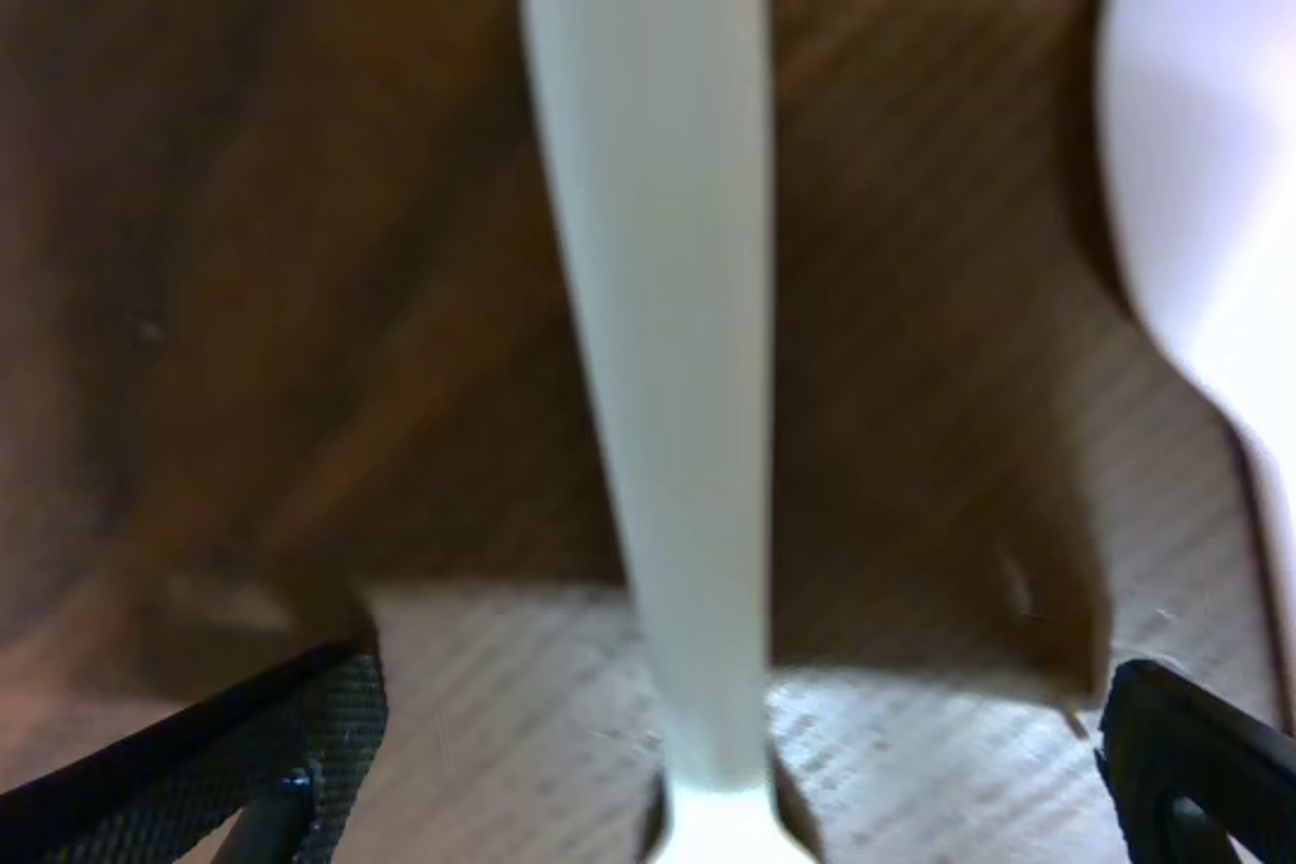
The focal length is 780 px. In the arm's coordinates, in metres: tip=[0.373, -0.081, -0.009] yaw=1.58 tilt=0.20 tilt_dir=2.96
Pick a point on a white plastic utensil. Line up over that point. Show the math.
White plastic utensil: at (1282, 128)
Going straight down, the gripper lands at: (732, 702)
Gap right in the image: about 0.055 m
Gap up in the image: about 0.068 m
Image right, in the arm's axes = (cos(yaw), sin(yaw)) = (cos(1.58), sin(1.58)) = (-0.009, 1.000)
Image up, in the arm's axes = (-sin(yaw), cos(yaw)) = (-1.000, -0.009)
Move = gap right * image right + gap up * image up = 0.055 * (-0.009, 1.000) + 0.068 * (-1.000, -0.009) = (-0.068, 0.054) m
Goal = tip + move = (0.373, -0.081) + (-0.068, 0.054) = (0.305, -0.027) m
Distance to move = sqrt((-0.068)^2 + 0.054^2) = 0.087 m
Lined up before moving (within 0.02 m)? 0.087 >= 0.02, so no
